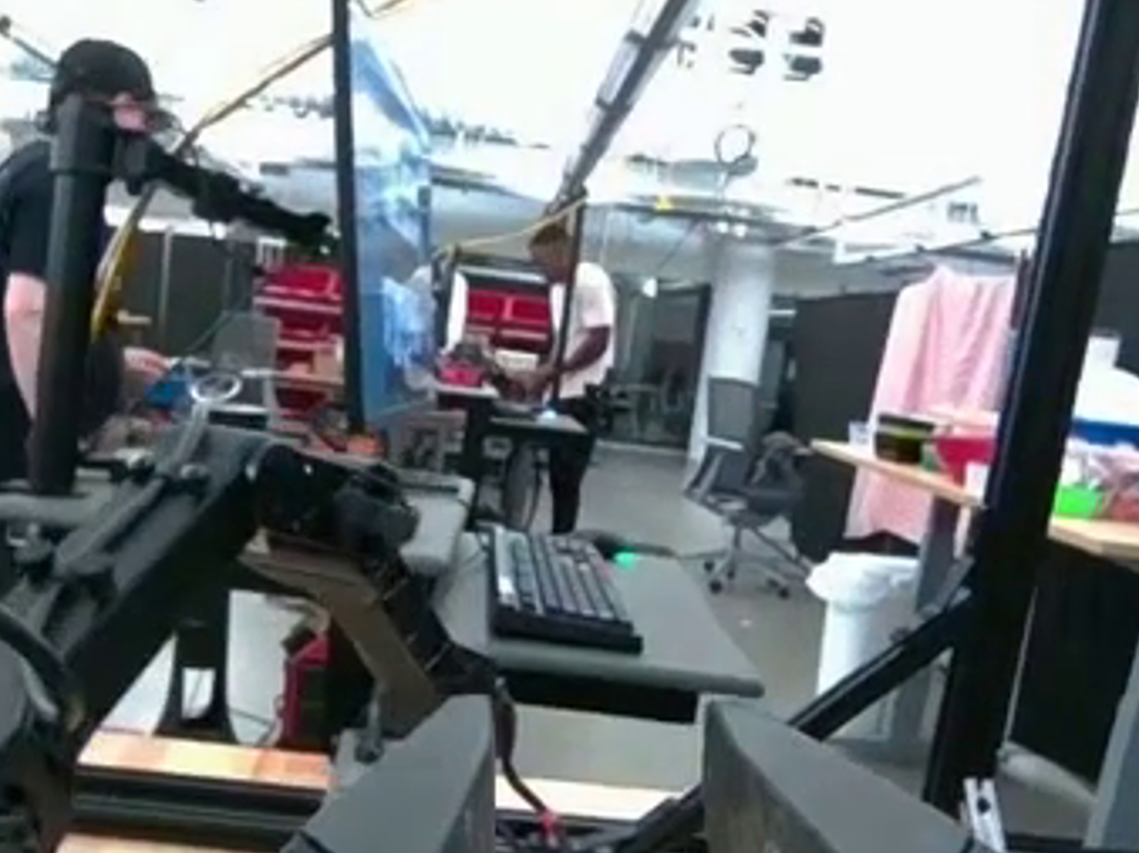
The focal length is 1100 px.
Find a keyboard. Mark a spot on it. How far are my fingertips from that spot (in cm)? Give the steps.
Where the fingertips would meet: at (606, 747), depth: about 11.0 cm
Keyboard: at (574, 588), depth: about 122.9 cm
Ahead = object depth - fingertip depth = 122.9 - 11.0 = 111.9 cm
Right of the fingertips: about 6.8 cm
Down from the fingertips: about 1.7 cm
Total distance = sqrt(ahead^2 + right^2 + down^2) = sqrt(111.9^2 + 6.8^2 + 1.7^2) = 112.1 cm
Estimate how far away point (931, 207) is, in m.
5.123
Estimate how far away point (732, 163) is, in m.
5.054
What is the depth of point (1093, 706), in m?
2.687
